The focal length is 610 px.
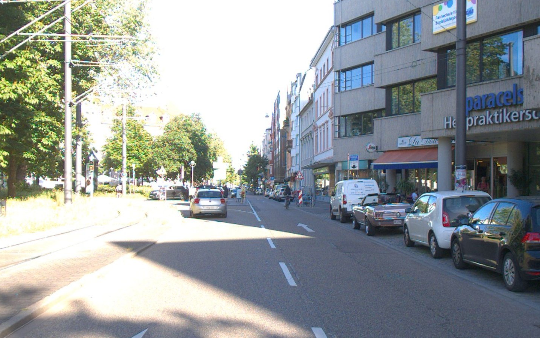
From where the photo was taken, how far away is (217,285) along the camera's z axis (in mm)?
9411

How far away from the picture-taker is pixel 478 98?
25.6 meters

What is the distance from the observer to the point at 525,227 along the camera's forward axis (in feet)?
31.9

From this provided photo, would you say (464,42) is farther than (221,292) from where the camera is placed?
Yes

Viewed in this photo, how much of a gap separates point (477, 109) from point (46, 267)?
20.2 metres

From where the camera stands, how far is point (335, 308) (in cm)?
785

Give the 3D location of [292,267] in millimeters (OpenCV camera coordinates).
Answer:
(428, 1814, 11722)

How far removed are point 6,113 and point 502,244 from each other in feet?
81.8

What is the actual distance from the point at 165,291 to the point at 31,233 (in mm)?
11457

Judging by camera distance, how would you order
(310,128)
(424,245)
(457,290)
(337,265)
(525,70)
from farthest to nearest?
1. (310,128)
2. (525,70)
3. (424,245)
4. (337,265)
5. (457,290)

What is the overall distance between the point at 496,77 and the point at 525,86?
12.6m

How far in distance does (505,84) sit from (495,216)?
15.1 meters

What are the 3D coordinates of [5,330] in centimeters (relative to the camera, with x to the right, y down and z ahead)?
(-269, 156, 609)

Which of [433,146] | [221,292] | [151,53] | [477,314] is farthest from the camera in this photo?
[151,53]

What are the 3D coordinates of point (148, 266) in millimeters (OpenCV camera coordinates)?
(-2324, 1769, 11515)

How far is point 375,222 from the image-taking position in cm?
1992

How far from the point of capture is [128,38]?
1866cm

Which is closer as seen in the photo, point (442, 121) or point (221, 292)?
point (221, 292)

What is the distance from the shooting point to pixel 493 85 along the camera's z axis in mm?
24512

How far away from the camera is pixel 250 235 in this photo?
19.2 m

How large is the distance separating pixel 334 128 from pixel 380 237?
3957 cm

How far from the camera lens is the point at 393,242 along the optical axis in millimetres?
17474

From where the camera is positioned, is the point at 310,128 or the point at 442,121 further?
the point at 310,128
